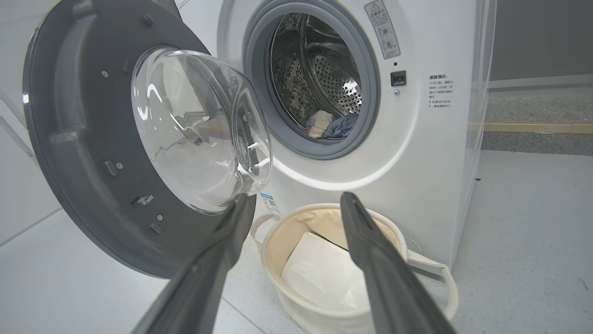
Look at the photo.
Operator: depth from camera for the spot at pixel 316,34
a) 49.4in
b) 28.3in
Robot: b) 28.3in
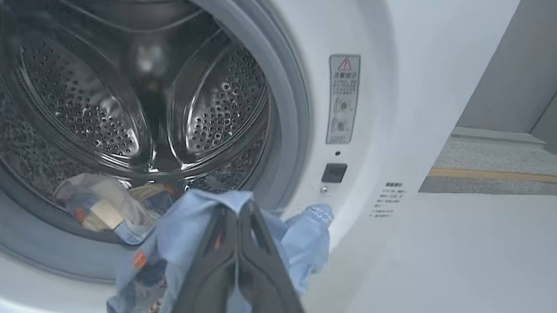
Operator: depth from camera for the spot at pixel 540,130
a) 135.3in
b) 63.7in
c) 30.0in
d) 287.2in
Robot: b) 63.7in
